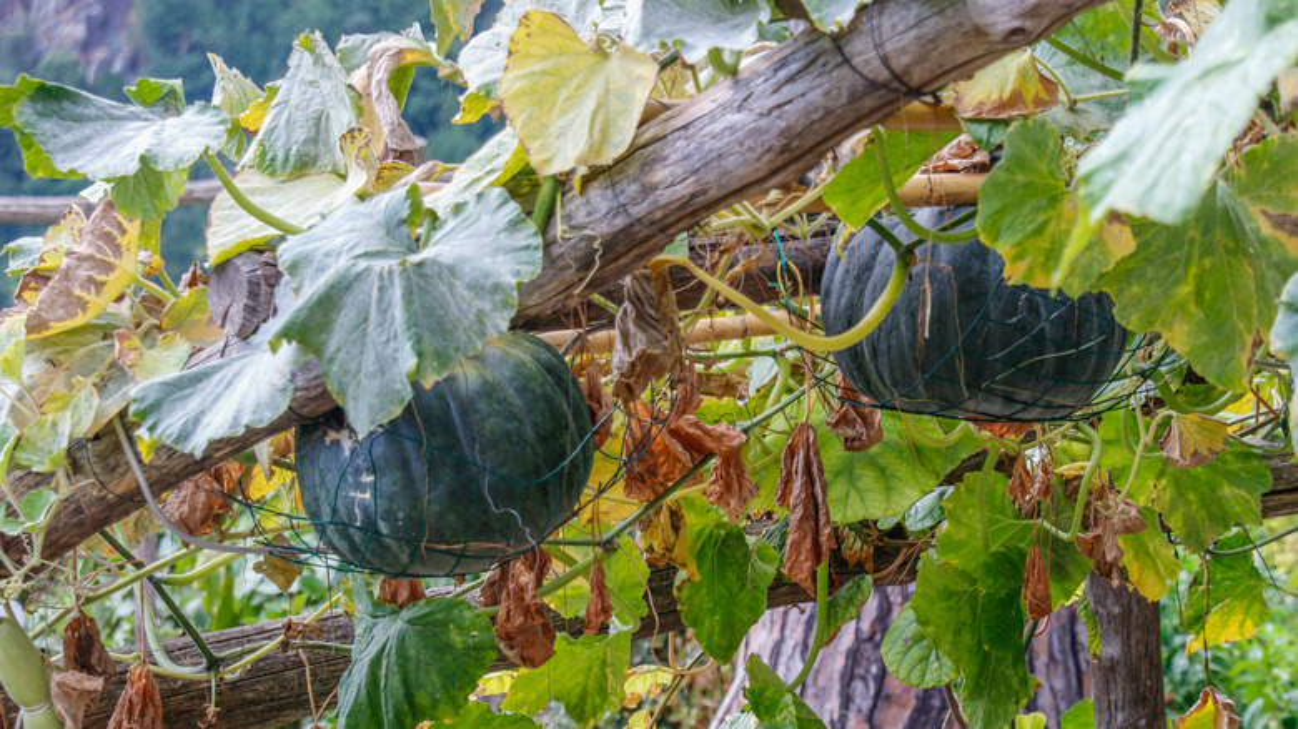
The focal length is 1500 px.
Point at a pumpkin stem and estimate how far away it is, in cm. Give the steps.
Location: (786, 327)
Endpoints: (649, 267), (886, 313)
Apparent span = √((886 − 649)² + (313 − 267)²) = 241 px
Real span ≈ 19.6 cm
Depth = focal length × real span / apparent span = 1500 × 19.6 / 241 = 122.0 cm
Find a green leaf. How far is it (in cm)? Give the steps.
Location: (403, 295)
Endpoints: (273, 338), (533, 225)
Apparent span = √((533 − 273)² + (338 − 225)²) = 283 px
Real span ≈ 19.3 cm
Depth = focal length × real span / apparent span = 1500 × 19.3 / 283 = 102.3 cm
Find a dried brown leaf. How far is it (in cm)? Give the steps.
Location: (804, 508)
Endpoints: (801, 423), (807, 591)
Apparent span = √((807 − 801)² + (591 − 423)²) = 168 px
Real span ≈ 16.7 cm
Depth = focal length × real span / apparent span = 1500 × 16.7 / 168 = 149.1 cm
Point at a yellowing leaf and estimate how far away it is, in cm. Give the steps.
Location: (571, 94)
Endpoints: (513, 35), (624, 148)
Apparent span = √((624 − 513)² + (148 − 35)²) = 158 px
Real span ≈ 12.0 cm
Depth = focal length × real span / apparent span = 1500 × 12.0 / 158 = 113.9 cm
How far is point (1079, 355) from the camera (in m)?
1.408
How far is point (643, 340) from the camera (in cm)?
126.7
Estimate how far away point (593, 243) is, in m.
1.167
